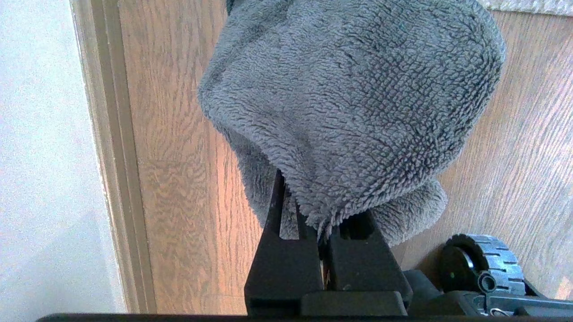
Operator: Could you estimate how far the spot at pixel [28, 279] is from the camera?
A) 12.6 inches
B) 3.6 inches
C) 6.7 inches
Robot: A)
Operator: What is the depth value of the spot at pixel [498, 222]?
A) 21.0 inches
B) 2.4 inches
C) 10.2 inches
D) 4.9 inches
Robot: A)
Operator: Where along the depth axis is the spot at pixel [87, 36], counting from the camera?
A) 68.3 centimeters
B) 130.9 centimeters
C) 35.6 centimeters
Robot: C)
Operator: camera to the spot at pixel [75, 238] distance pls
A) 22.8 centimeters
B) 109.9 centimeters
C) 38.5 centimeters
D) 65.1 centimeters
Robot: C)
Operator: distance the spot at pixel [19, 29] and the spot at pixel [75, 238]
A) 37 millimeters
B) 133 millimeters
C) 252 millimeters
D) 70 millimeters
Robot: C)
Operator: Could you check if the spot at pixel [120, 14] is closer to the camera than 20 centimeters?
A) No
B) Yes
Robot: A)
